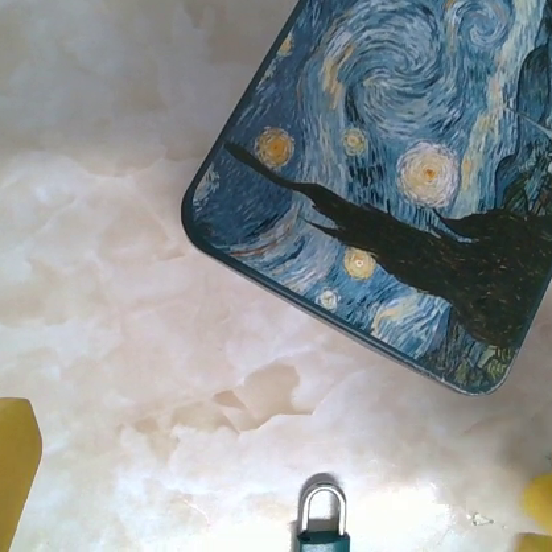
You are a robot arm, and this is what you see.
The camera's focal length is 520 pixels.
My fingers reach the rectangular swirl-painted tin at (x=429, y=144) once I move 4.6cm right, 2.2cm up and 10.8cm forward.
